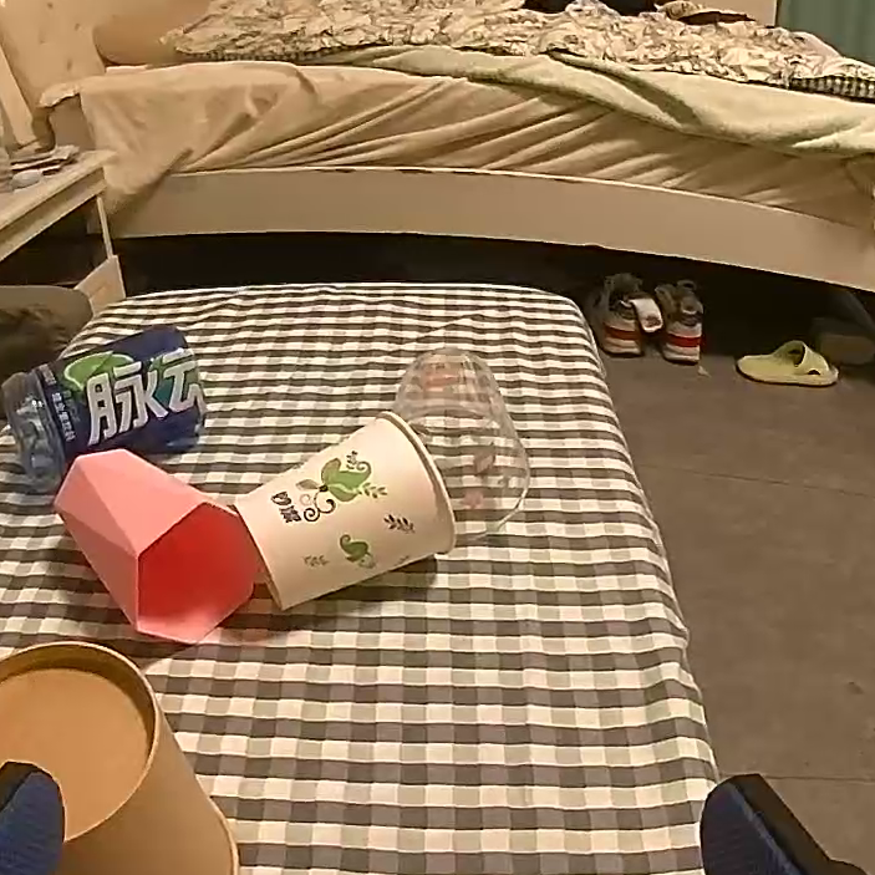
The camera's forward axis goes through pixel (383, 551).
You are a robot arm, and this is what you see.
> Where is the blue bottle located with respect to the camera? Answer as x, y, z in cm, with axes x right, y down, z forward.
-13.7, -8.7, 39.8
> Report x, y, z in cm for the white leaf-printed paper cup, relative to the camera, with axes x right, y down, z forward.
-1.2, -1.7, 31.6
